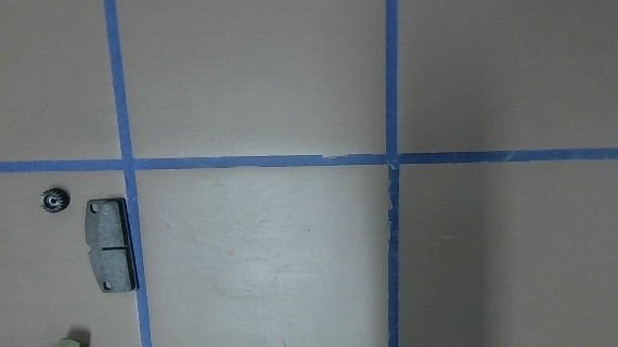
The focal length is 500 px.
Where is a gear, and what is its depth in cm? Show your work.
Position in the image: (53, 200)
Edge pixels: (42, 201), (70, 198)
Apparent size = sqrt((70 - 42)^2 + (201 - 198)^2) = 28 px
Physical size: about 2.4 cm
Depth = focal length * physical size / apparent size = 500 * 2.4 / 28 = 42.9 cm
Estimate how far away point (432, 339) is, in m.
0.49
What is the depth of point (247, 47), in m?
0.44
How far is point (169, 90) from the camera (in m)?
0.44
